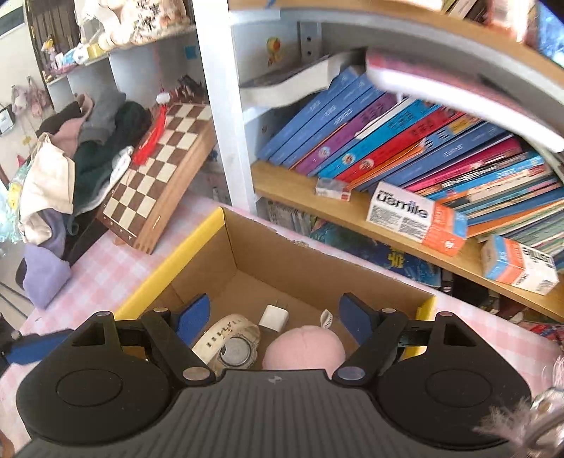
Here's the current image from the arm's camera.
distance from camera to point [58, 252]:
37 centimetres
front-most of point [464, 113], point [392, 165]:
point [464, 113]
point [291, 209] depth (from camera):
48 centimetres
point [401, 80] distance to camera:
16 centimetres
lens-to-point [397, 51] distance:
35 centimetres
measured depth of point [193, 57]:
61 centimetres
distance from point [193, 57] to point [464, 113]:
70 centimetres
